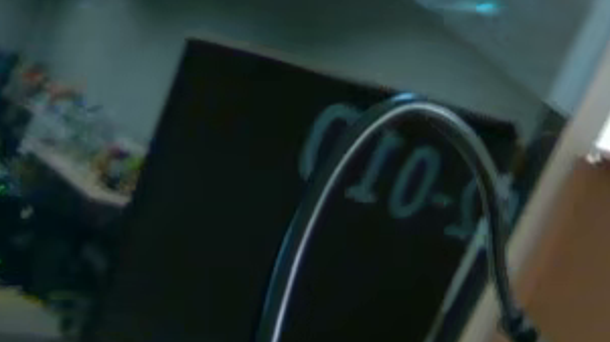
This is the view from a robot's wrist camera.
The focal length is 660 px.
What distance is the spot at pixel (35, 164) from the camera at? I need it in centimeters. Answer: Its depth is about 46.9 centimeters.
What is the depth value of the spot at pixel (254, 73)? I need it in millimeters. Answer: The camera is 569 millimeters from the spot at pixel (254, 73).
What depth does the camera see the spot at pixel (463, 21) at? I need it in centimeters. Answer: 71.5 centimeters.
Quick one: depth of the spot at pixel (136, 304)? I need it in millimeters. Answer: About 558 millimeters from the camera.
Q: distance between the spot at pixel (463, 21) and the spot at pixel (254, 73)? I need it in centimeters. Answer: About 26.2 centimeters.
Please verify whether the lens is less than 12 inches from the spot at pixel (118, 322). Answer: Nope
